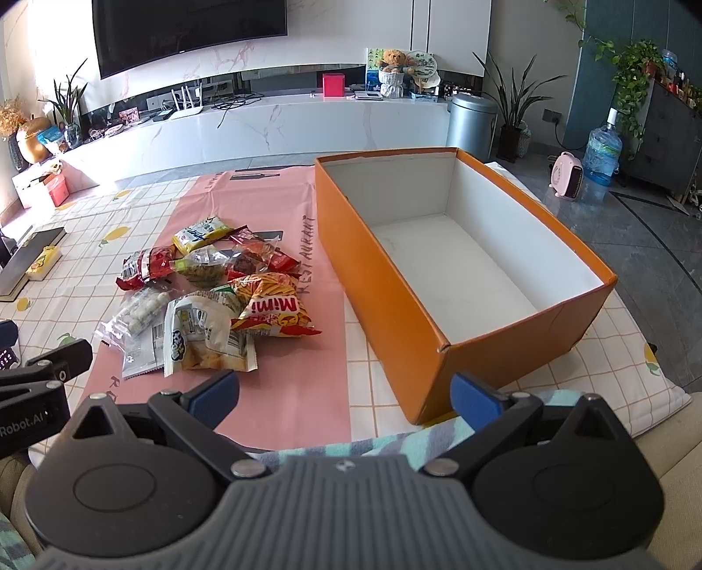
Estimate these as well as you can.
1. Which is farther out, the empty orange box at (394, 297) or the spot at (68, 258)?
In this photo, of the empty orange box at (394, 297) and the spot at (68, 258), the more distant one is the spot at (68, 258).
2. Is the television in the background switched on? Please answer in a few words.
No, its screen is dark.
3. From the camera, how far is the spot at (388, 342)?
The spot at (388, 342) is at a depth of 10.7 inches.
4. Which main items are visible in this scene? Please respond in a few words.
Packaged snacks, open box, television, potted plants, water bottle, robot gripper
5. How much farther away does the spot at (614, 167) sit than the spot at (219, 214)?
Subtracting the depth of the spot at (219, 214) from that of the spot at (614, 167) gives 43.1 inches.
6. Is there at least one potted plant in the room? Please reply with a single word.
Yes
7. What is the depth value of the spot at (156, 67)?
The depth at the spot at (156, 67) is 53.7 inches.
